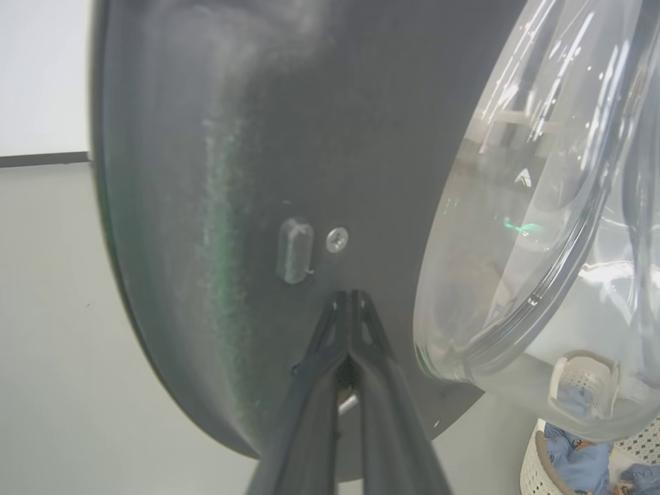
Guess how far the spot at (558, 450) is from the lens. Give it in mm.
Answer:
416
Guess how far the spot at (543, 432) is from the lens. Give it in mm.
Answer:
419
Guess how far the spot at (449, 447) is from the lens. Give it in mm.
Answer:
508
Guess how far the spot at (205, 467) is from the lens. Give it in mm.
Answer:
482
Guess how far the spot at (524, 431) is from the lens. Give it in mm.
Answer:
515
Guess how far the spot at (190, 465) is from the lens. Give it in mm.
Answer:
484
